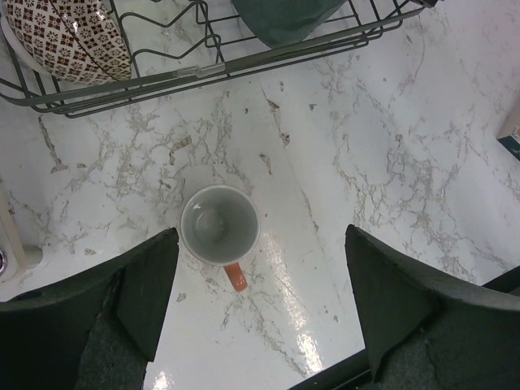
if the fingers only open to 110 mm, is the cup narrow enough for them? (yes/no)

yes

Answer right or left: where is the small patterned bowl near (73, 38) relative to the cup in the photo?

left

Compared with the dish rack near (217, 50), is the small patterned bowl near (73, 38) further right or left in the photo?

left

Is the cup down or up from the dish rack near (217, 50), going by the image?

down

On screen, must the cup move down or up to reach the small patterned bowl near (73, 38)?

up

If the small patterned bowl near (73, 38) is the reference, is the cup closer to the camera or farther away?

farther

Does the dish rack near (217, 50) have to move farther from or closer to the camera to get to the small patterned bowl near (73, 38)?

closer

